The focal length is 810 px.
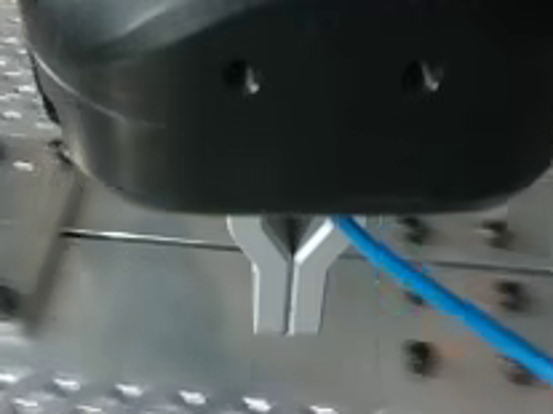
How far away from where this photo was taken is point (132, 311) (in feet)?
0.892

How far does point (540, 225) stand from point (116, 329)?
0.527 feet

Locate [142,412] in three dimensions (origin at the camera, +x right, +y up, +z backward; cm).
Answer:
(-4.1, -6.3, -24.2)

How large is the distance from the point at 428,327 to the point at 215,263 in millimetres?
78

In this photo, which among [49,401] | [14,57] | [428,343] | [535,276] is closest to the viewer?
[49,401]

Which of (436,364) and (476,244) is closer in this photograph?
(436,364)

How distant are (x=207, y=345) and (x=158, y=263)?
0.043 meters

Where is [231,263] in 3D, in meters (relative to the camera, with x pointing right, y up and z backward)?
(-0.016, -0.020, -0.290)

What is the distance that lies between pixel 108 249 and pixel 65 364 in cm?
5.4

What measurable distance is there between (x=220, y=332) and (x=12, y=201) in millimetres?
102

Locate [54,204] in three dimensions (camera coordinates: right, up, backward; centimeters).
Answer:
(-8.5, 0.1, -30.7)

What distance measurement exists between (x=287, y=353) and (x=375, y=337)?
3.0 cm

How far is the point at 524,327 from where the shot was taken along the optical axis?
27.1 cm

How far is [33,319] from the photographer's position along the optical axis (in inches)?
10.57

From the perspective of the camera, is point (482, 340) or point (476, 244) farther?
point (476, 244)

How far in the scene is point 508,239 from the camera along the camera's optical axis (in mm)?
303

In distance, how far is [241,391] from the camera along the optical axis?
0.814 feet

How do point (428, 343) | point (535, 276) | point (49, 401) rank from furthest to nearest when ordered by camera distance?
point (535, 276)
point (428, 343)
point (49, 401)

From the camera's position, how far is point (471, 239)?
302 mm

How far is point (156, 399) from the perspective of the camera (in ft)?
0.804

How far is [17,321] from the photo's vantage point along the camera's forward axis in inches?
10.33

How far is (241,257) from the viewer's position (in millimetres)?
293
